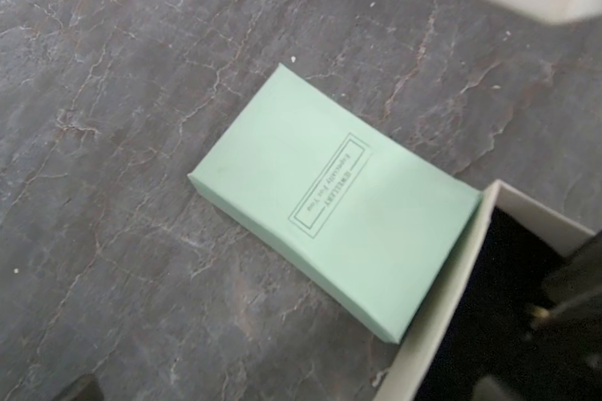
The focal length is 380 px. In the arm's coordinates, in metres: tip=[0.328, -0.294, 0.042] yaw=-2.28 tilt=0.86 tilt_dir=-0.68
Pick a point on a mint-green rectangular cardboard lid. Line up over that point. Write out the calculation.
Mint-green rectangular cardboard lid: at (352, 206)
Where the gripper would land: (295, 373)
Gap right in the image ≈ 0.020 m
Gap up in the image ≈ 0.046 m
Image right, in the arm's axes = (cos(yaw), sin(yaw)) = (cos(-2.28), sin(-2.28)) = (-0.651, -0.759)
Image up, in the arm's axes = (-sin(yaw), cos(yaw)) = (0.759, -0.651)
Move = gap right · image right + gap up · image up = 0.020 · (-0.651, -0.759) + 0.046 · (0.759, -0.651) = (0.022, -0.045) m
New position = tip + move = (0.328, -0.294) + (0.022, -0.045) = (0.350, -0.339) m
Length of the move = √(0.022² + (-0.045)²) = 0.050 m
Lined up already (within 0.02 m)? 0.050 ≥ 0.02, so no
